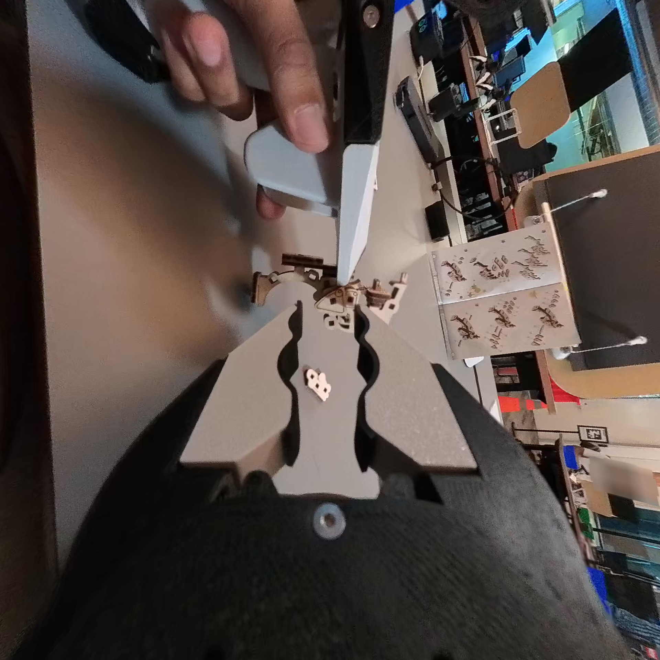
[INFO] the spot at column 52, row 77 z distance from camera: 11.3 cm
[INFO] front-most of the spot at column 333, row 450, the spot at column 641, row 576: the spot at column 333, row 450
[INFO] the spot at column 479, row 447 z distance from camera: 6.7 cm
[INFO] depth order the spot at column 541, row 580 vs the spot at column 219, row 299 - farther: the spot at column 219, row 299
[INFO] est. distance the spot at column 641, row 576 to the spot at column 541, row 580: 373.5 cm
